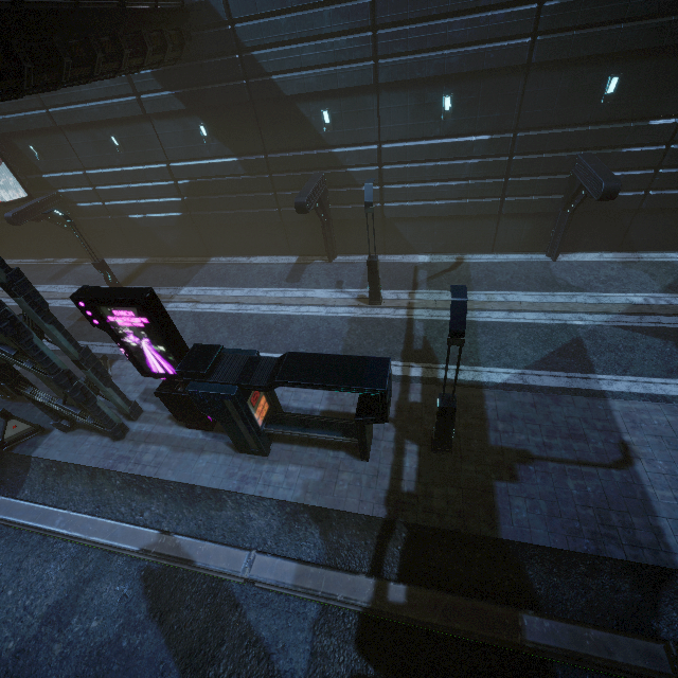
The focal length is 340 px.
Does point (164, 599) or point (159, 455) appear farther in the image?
point (159, 455)

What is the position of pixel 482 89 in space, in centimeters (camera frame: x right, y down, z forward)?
(602, -1046, 1422)

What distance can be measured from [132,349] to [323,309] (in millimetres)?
8989

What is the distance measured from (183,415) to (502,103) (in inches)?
709

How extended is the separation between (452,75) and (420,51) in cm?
166

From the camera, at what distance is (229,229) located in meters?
21.5

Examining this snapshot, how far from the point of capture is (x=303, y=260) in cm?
2119

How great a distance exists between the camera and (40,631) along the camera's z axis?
9656 millimetres

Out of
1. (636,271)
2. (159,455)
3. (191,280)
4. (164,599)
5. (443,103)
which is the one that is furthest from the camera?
(191,280)

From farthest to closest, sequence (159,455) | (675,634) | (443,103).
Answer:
(443,103) > (159,455) > (675,634)

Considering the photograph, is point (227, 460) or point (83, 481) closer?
point (227, 460)

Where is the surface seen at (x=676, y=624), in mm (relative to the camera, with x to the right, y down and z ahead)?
(7951, 6728, 7988)

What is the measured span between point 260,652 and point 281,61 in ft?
69.2

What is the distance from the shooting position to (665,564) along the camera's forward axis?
8102 millimetres

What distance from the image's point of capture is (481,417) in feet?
38.0

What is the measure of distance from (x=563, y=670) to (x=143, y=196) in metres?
27.2

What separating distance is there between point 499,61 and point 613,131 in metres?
5.65

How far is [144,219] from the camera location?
22.1 meters

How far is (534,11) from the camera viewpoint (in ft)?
40.2

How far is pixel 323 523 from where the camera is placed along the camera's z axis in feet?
33.6

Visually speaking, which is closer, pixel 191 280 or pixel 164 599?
pixel 164 599

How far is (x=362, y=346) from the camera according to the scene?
584 inches

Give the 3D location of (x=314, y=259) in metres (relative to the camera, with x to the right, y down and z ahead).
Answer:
(-1.55, -4.98, 21.11)
